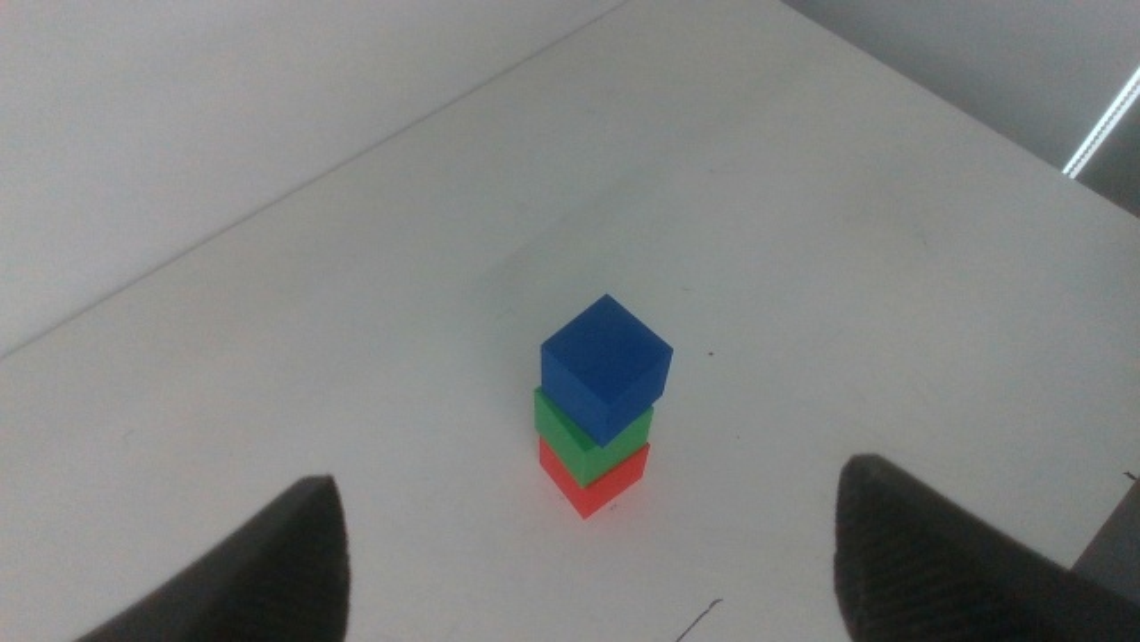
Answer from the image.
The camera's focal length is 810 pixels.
Operator: To place the blue cube seen at (608, 357) at the green cube seen at (588, 457), would a person move it down or up in the picture?
Robot: Down.
Operator: Is the blue cube seen at (608, 357) wider than a width of 5 cm?
Robot: Yes.
